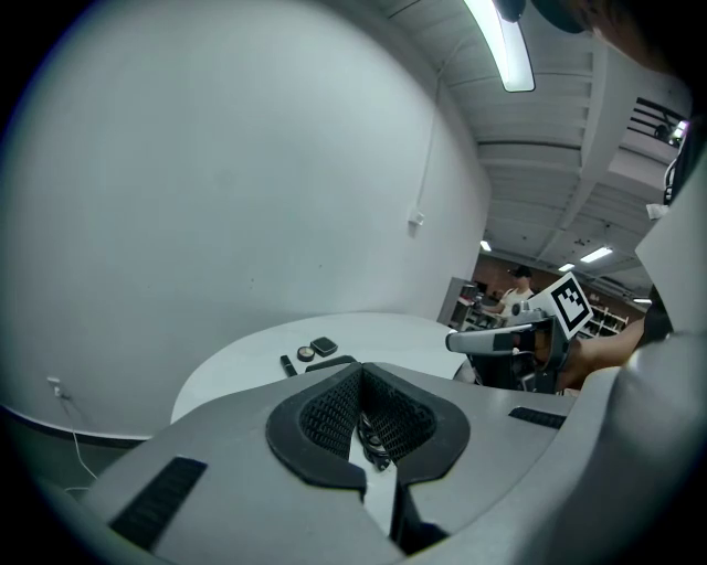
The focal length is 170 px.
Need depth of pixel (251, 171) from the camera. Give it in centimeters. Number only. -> 39.4
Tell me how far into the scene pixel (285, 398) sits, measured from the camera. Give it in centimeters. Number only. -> 5.9
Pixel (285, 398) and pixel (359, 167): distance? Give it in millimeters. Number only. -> 765
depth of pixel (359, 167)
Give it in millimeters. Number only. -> 610
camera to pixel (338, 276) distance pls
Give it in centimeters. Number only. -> 71.7
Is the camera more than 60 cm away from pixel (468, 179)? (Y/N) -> Y.
